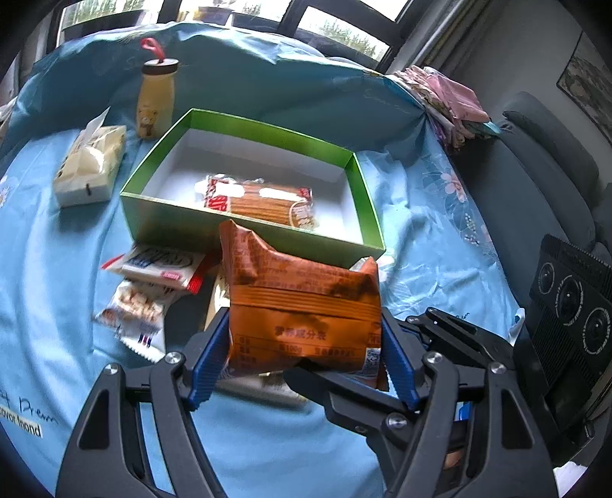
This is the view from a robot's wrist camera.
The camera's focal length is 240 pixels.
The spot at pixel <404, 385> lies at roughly 7.0cm from the camera.
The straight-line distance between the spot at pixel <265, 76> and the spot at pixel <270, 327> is 50.6cm.
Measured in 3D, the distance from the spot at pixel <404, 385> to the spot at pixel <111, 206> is 32.6cm.
